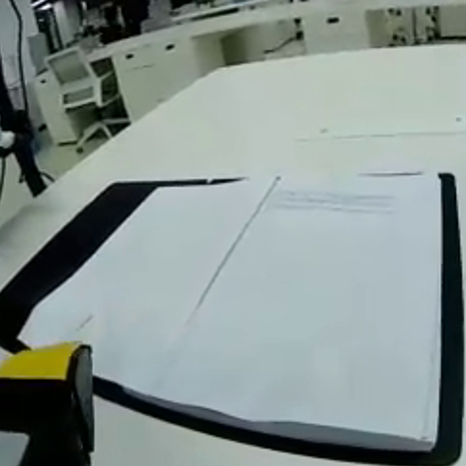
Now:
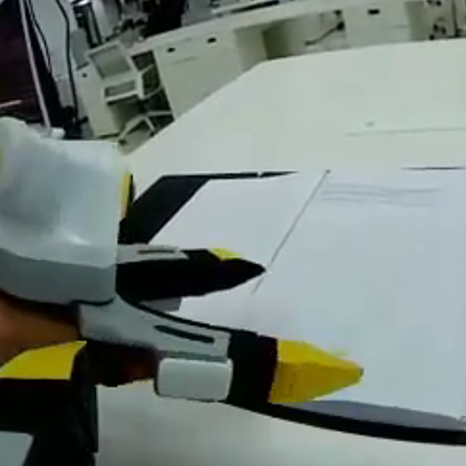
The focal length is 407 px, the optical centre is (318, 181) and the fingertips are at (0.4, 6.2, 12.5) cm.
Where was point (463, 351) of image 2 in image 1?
[422, 367]
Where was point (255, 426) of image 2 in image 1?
[206, 449]
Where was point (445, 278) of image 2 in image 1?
[402, 288]
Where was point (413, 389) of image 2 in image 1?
[371, 410]
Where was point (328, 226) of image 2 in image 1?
[279, 234]
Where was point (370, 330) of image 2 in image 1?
[325, 344]
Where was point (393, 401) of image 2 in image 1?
[350, 422]
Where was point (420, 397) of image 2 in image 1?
[379, 418]
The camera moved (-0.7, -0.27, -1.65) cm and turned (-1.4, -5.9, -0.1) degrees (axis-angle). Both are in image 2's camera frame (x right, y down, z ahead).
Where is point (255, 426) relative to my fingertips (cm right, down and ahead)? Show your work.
In image 1: (206, 449)
Lens distortion: too large to triangulate
Depth ≈ 23.0 cm
Right of the camera ≈ -4.2 cm
Down from the camera ≈ 16.1 cm
Offset = (right, down, depth) − fingertips = (-4.2, 16.1, 23.0) − (0.4, 6.2, 12.5) = (-4.6, 9.9, 10.5) cm
Would the fingertips close on that exact spot? no
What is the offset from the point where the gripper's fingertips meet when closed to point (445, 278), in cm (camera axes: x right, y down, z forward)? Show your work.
In image 1: (402, 288)
Lens distortion: small
Without the rotation = (402, 288) rotated by (1.4, 5.9, 0.1) degrees = (446, 280)
Disparity in y = 280 − 278 = 2 px, too small to triangulate
Depth ≈ 29.8 cm
Right of the camera ≈ 9.8 cm
Down from the camera ≈ 7.5 cm
Offset = (right, down, depth) − fingertips = (9.8, 7.5, 29.8) − (0.4, 6.2, 12.5) = (9.4, 1.3, 17.3) cm
Would the fingertips close on that exact spot? no
